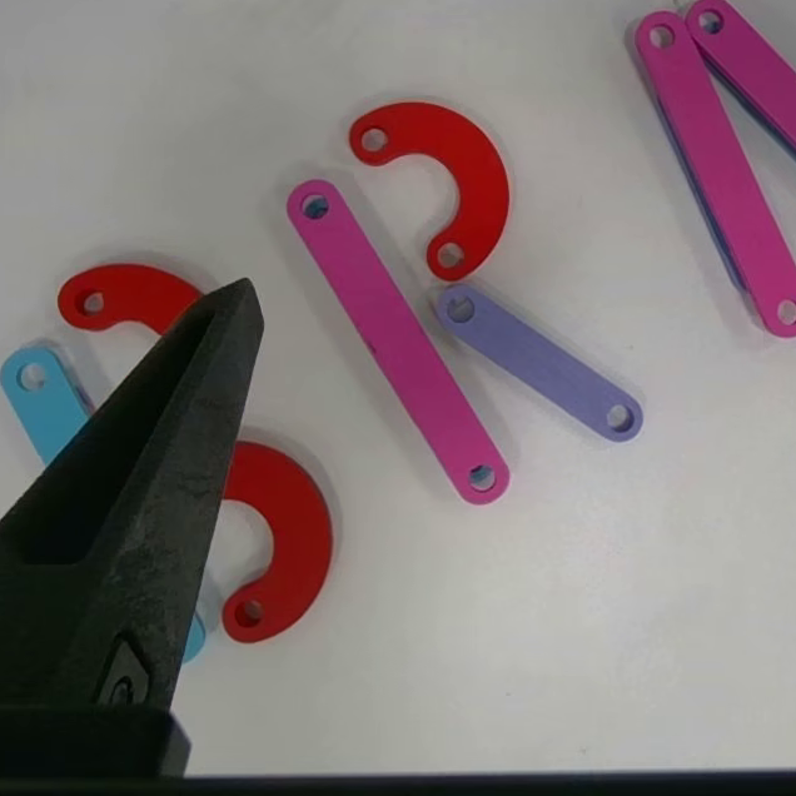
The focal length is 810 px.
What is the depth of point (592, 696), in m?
0.299
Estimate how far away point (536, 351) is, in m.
0.296
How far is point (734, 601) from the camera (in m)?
0.305
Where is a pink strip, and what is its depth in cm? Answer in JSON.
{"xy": [411, 366], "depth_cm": 28.8}
